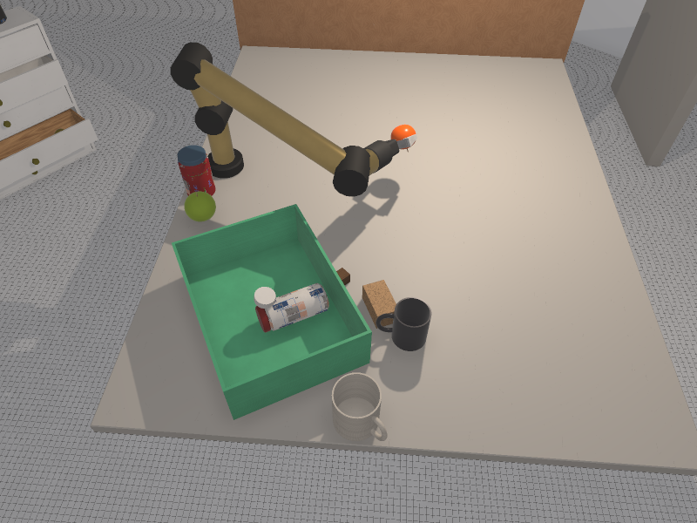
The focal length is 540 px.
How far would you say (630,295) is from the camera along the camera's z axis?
1.26 m

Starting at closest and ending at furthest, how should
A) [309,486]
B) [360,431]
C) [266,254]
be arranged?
[360,431] < [266,254] < [309,486]

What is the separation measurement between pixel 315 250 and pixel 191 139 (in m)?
1.76

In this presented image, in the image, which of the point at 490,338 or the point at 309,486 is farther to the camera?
the point at 309,486

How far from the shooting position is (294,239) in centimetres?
135.6

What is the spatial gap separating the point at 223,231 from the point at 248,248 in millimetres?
97

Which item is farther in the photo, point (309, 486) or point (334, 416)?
point (309, 486)

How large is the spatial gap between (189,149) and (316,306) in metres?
0.56

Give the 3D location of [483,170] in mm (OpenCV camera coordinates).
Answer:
(392, -263, 1548)

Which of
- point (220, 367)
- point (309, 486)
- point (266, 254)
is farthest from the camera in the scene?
point (309, 486)

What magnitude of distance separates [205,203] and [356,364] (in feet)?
1.90

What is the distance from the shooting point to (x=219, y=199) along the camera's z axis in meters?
1.46

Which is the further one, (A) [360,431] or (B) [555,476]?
(B) [555,476]

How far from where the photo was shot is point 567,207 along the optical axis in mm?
1451

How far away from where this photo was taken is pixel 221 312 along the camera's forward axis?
1.22 metres

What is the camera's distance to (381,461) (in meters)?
1.66

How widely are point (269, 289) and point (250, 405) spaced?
9.71 inches

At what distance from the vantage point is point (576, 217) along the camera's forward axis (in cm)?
142.5

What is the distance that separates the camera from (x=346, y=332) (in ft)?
3.88

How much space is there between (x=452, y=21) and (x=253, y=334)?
1355 millimetres

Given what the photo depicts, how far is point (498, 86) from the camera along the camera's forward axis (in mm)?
1836

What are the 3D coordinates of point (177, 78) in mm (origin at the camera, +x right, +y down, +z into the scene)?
(-415, -442, 1296)

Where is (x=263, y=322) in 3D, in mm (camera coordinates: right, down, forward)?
(-180, 130, 1136)
